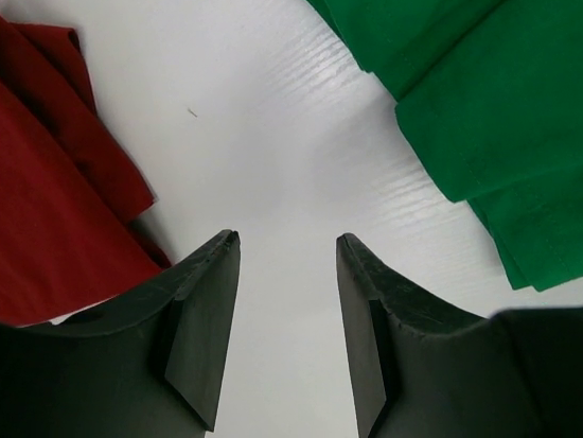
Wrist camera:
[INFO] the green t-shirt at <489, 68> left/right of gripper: right
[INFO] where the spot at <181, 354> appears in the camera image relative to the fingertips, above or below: below
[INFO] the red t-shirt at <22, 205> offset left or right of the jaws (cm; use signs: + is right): -14.8
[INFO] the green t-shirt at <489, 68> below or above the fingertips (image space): above
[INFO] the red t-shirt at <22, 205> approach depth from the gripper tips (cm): 5.5
